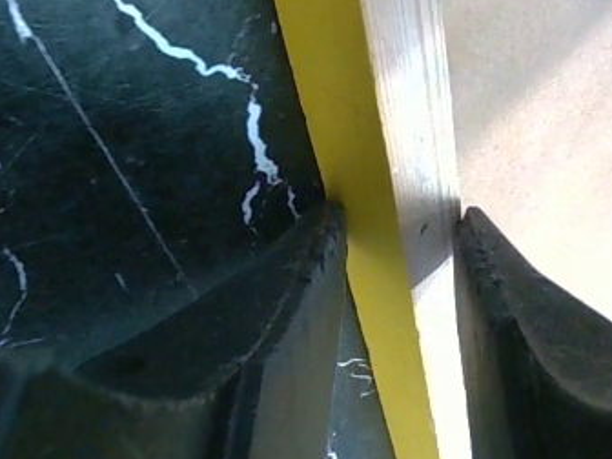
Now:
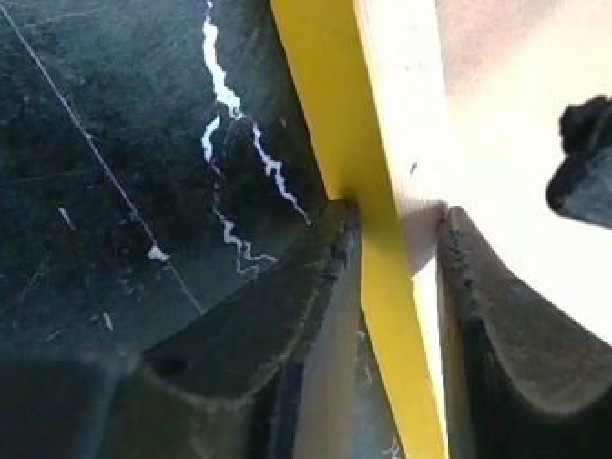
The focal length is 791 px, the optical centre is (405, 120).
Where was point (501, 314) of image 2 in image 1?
on the gripper
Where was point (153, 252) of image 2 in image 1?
hidden
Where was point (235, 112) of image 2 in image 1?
[273, 178]
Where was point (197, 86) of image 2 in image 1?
[240, 159]
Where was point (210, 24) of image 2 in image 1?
[254, 104]
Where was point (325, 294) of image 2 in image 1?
on the gripper
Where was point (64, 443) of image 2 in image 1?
on the gripper
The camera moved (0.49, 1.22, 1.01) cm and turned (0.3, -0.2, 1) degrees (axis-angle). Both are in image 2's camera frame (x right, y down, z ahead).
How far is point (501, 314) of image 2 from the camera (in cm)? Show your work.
In image 1: it moves with the camera, so can't triangulate
Depth ≈ 9.0 cm
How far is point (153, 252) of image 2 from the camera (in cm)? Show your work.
In image 1: hidden, so can't triangulate
Depth ≈ 12.3 cm
